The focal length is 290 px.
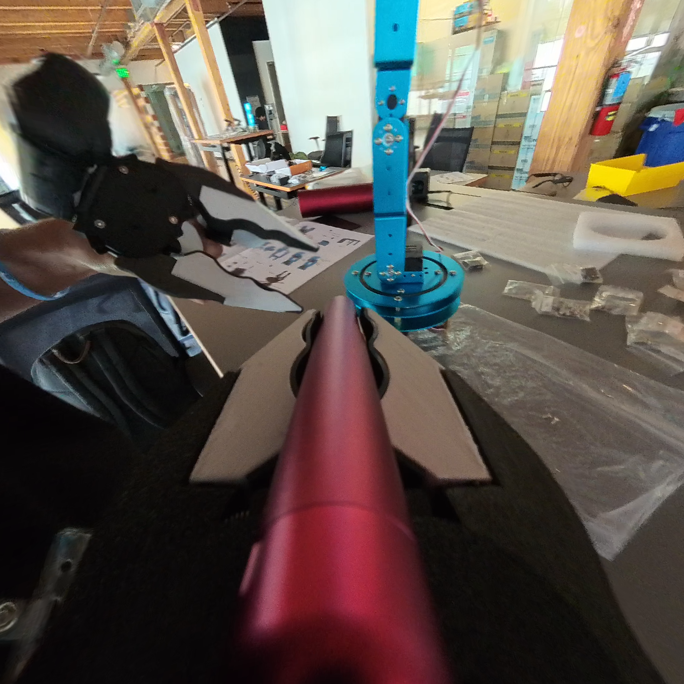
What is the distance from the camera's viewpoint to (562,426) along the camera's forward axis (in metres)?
0.231

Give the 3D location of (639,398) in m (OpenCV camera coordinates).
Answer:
(0.249, 0.048, 0.240)

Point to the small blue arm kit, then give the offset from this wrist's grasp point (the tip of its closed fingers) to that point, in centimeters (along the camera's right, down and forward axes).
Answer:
[390,155], offset (3.6, -12.2, 5.8)

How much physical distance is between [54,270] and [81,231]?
82mm

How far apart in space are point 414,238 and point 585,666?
0.575m

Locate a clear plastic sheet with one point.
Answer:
[555,407]

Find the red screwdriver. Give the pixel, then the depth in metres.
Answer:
(332,463), 0.052 metres

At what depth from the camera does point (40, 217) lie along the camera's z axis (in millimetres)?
2108

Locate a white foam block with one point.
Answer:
[629, 237]

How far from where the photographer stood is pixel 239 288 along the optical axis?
0.740 ft

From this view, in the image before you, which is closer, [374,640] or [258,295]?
[374,640]

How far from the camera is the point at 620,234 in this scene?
45.1 cm

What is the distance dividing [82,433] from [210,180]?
227 mm

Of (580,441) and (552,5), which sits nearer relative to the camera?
(580,441)

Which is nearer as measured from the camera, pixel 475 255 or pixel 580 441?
pixel 580 441

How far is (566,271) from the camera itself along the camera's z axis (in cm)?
37.8

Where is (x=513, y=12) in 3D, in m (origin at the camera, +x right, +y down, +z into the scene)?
(1.812, -3.490, 3.037)

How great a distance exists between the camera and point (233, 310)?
433mm

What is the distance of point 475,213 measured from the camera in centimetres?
58.9

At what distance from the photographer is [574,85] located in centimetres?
185.6

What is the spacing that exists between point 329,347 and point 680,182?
206.5 cm
